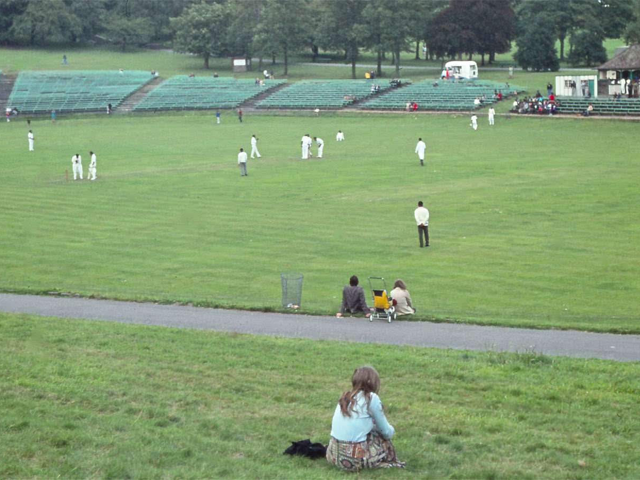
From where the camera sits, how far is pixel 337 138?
205ft

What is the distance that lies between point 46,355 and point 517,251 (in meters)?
16.1

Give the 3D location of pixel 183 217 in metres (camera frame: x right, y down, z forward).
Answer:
(-5.47, -0.91, 34.97)

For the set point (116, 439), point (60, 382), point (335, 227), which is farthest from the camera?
point (335, 227)

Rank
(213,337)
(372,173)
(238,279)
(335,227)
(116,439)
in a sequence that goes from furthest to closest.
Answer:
(372,173), (335,227), (238,279), (213,337), (116,439)

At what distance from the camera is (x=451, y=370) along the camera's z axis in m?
14.2

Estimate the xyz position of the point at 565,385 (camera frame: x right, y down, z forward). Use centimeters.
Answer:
(371, 219, 1325)

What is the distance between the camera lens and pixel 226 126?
7655 cm

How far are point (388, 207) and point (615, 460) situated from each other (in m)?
26.1

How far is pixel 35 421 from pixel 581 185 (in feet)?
107

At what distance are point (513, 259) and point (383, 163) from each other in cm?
2427

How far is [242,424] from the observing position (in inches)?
444

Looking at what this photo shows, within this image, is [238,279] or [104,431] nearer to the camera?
[104,431]

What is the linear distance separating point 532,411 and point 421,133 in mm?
54668

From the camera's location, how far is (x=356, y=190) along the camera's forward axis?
132ft

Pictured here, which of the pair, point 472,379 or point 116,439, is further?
point 472,379

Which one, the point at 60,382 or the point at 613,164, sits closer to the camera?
the point at 60,382

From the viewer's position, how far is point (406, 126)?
70.8 m

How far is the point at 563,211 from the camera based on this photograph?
33.4 metres

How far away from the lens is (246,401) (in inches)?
489

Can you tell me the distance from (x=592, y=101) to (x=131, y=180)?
137 feet

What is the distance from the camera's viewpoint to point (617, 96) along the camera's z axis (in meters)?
73.4

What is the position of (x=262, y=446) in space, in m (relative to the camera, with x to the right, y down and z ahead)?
(-0.69, 2.46, 10.39)
